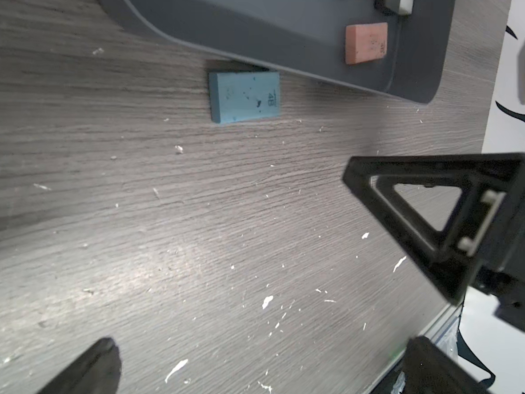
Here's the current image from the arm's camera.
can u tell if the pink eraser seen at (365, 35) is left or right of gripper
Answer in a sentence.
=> Relative to my fingers, the pink eraser seen at (365, 35) is on my right.
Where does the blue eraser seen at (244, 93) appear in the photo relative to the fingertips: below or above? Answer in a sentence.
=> The blue eraser seen at (244, 93) appears above the fingertips in the photo.
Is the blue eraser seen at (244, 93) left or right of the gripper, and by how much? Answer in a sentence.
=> Taken left-right from the claw, the blue eraser seen at (244, 93) is located 6 millimeters left.
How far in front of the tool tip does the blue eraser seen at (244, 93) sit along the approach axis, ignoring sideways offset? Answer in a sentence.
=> The blue eraser seen at (244, 93) lies ahead of the gripper tips, along the gripper axis, by 106 millimeters.
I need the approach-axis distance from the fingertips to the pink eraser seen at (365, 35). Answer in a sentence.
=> To be level with the pink eraser seen at (365, 35), the gripper must still advance 187 millimeters.
